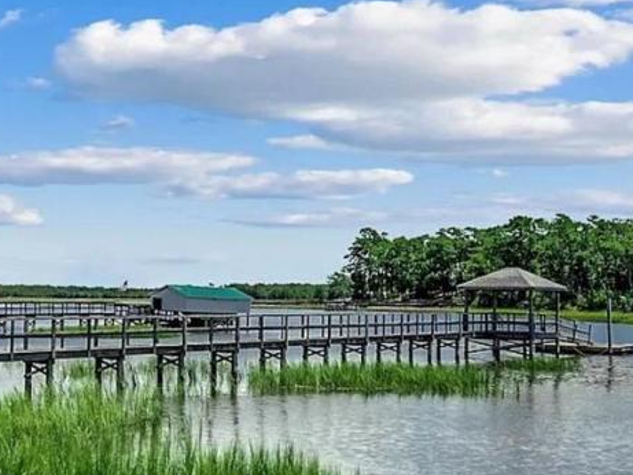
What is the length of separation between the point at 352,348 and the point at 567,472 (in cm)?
2672

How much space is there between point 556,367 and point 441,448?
17525 mm

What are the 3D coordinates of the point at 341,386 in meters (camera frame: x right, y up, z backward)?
(0.69, -4.00, -28.05)

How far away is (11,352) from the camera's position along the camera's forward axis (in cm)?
2495

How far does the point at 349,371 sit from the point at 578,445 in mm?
11275

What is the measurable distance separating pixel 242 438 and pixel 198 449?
549 cm

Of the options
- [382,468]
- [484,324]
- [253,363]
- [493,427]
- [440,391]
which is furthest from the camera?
[484,324]

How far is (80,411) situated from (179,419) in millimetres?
4543

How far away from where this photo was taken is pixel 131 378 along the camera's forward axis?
28.5 m

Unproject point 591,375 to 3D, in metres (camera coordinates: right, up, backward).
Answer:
(8.81, -4.44, -33.11)

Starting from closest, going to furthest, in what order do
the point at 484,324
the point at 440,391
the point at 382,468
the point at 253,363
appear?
the point at 382,468, the point at 440,391, the point at 253,363, the point at 484,324

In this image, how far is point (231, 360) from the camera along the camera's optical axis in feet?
105

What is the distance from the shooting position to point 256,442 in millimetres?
18017

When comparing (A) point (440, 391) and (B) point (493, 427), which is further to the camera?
(A) point (440, 391)

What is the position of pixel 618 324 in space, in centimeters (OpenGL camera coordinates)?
(2162, -628, -7378)

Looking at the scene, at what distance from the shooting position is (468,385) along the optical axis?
28.3 metres

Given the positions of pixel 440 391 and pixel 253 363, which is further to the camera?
pixel 253 363

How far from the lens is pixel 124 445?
42.7ft

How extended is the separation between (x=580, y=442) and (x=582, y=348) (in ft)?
73.1

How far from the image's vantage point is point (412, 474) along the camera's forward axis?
1557 cm

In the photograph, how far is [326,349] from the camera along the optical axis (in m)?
34.2

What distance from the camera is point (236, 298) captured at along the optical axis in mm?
62087

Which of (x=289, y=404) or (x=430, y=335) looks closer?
(x=289, y=404)
